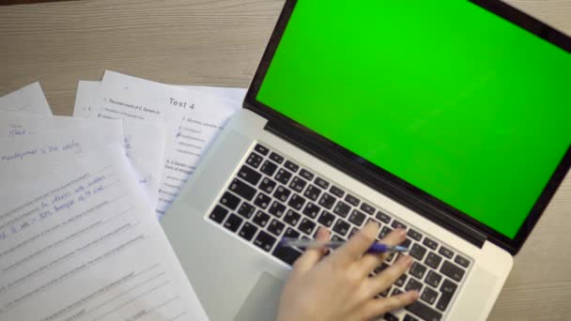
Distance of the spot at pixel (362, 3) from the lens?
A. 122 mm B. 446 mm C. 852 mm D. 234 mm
C
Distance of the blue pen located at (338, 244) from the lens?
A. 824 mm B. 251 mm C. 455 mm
A
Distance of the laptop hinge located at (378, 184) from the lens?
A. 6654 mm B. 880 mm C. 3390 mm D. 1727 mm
B
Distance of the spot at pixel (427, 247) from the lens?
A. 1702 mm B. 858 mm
B
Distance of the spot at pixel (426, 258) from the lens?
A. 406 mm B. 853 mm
B
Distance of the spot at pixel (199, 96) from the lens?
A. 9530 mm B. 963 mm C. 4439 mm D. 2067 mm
B
